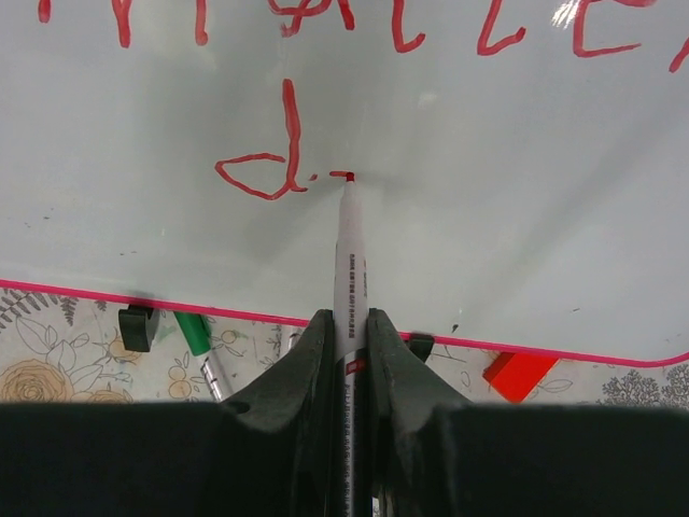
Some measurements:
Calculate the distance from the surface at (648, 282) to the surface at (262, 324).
It's about 8.1 inches.
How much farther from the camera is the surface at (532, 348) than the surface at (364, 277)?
The surface at (532, 348) is farther by 5.0 inches.
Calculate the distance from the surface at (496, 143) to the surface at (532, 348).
About 5.6 inches, straight-line.
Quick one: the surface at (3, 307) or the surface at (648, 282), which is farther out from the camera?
The surface at (3, 307) is the more distant one.
